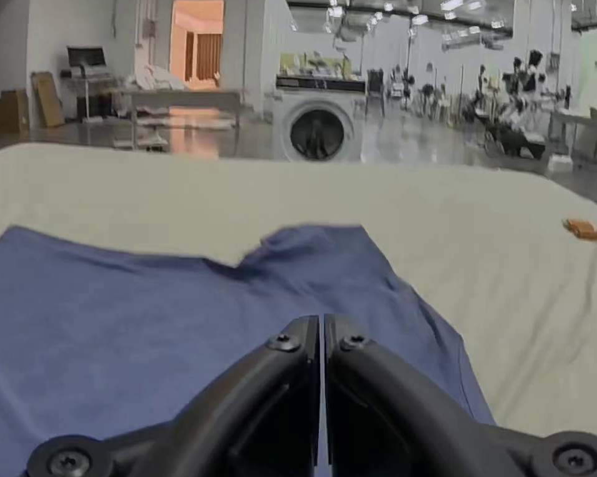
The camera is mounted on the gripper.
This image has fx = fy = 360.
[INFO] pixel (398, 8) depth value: 7.06 metres
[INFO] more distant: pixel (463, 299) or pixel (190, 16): pixel (190, 16)
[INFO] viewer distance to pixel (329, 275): 0.48 metres
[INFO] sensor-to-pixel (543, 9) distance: 4.72 metres
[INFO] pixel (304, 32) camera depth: 7.61 metres
